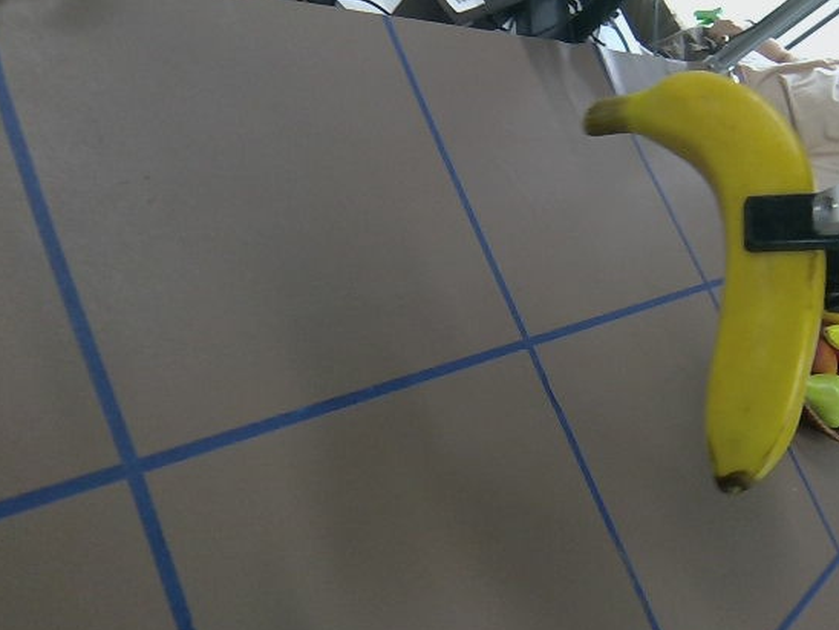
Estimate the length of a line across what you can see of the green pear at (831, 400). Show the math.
True span: about 7.1 cm
Edges: (831, 374), (831, 426)
Span in the image = 426 - 374 = 52 px
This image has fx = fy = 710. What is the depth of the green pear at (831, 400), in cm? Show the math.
Depth = focal length * true span / span in the image = 710 * 7.1 / 52 = 96.9 cm
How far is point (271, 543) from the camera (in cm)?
47.6
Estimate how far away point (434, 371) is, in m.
0.621
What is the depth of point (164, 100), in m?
0.559
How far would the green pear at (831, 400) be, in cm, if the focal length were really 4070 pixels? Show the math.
Depth = focal length * true span / span in the image = 4070 * 7.1 / 52 = 555.7 cm
